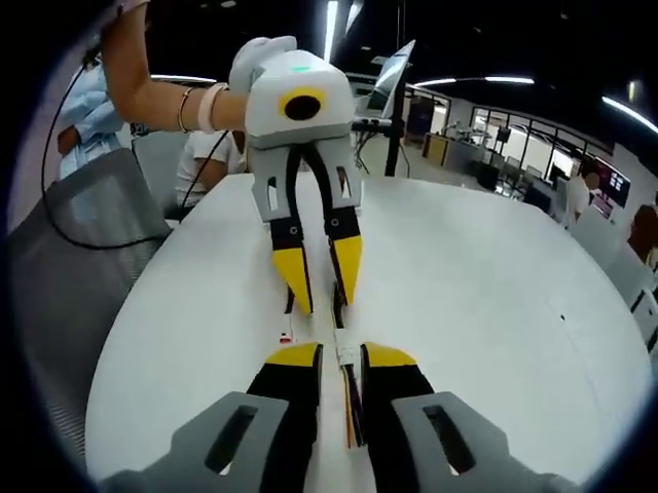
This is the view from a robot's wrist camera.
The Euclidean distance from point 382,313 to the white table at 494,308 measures 147 mm.
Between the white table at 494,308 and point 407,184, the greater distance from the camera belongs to point 407,184.
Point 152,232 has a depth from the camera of 246 mm.
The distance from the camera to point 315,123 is 122 mm.
